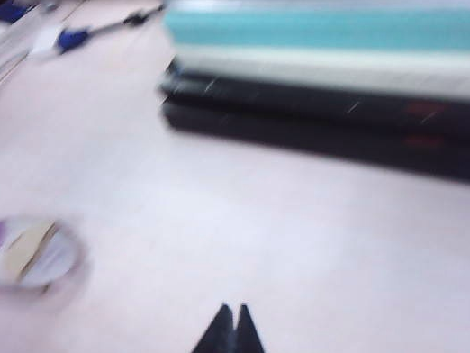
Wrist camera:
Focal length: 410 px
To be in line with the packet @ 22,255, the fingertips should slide 7 inches to the left.
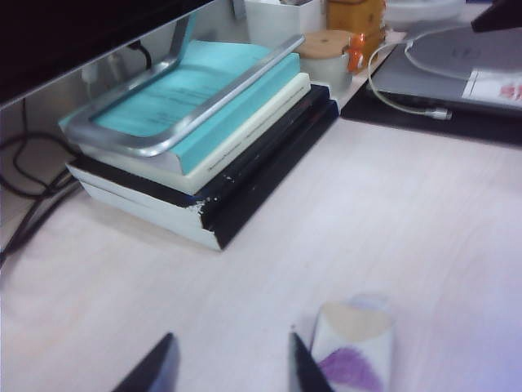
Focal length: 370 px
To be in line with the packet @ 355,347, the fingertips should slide 3 inches to the right.
